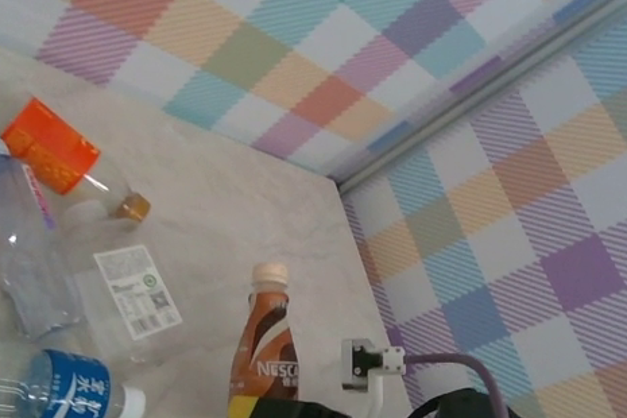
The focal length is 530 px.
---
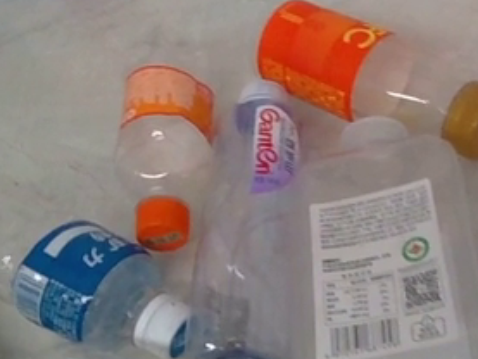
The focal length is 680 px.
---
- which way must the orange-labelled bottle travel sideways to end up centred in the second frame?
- left
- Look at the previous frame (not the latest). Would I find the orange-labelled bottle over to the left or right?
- left
